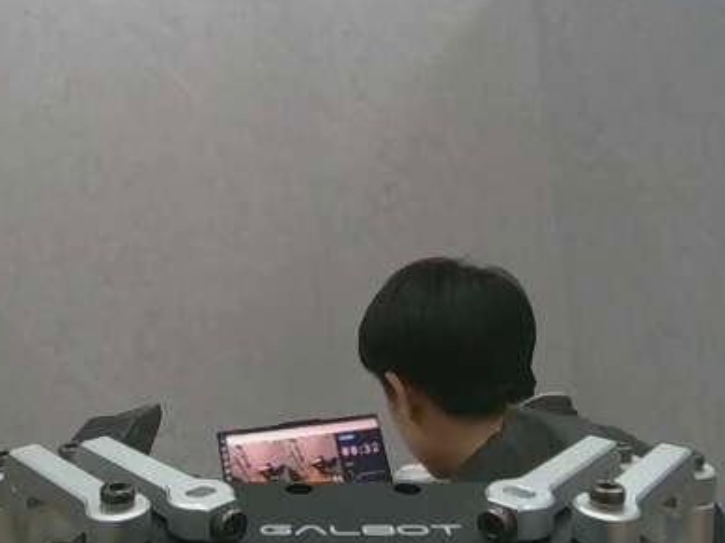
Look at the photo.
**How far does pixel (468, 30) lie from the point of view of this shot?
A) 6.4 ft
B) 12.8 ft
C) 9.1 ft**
A) 6.4 ft

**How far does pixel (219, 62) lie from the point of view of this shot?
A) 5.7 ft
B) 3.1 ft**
A) 5.7 ft

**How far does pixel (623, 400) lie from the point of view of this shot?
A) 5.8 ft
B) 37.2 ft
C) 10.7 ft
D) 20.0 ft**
A) 5.8 ft

